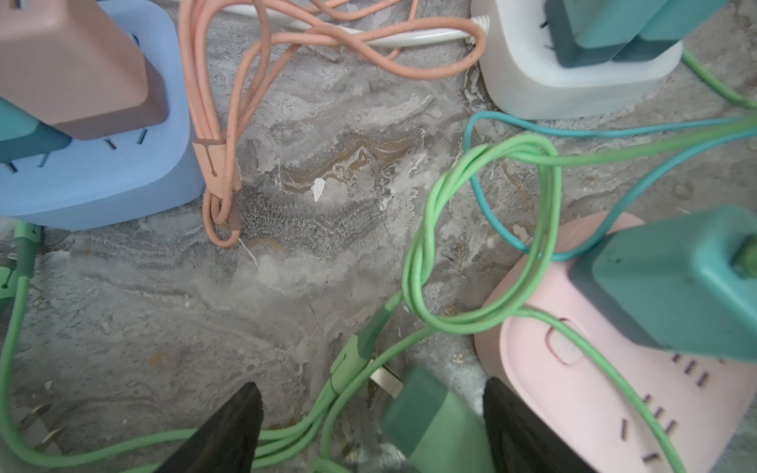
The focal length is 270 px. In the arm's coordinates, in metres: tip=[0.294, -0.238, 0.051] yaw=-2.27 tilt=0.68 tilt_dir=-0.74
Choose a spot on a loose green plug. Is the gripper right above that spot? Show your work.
Loose green plug: at (434, 422)
Spot straight below the gripper: (367, 373)
Error right in the picture ~ 0.022 m
Error up in the picture ~ -0.009 m
Picture right, in the arm's axes = (cos(yaw), sin(yaw)) = (cos(-2.27), sin(-2.27)) = (-0.644, -0.765)
Picture up, in the arm's axes = (-sin(yaw), cos(yaw)) = (0.765, -0.644)
Move = error right * picture right + error up * picture up = 0.022 * (-0.644, -0.765) + (-0.009) * (0.765, -0.644) = (-0.021, -0.011) m
New position = tip + move = (0.294, -0.238) + (-0.021, -0.011) = (0.273, -0.249) m
Length of the move = sqrt((-0.021)**2 + (-0.011)**2) = 0.024 m
Lined up (within 0.02 m)? 0.024 >= 0.02, so no
